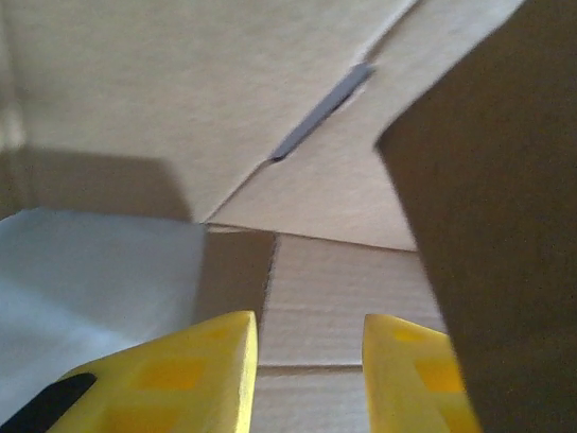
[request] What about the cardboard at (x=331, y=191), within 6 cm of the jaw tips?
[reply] yes
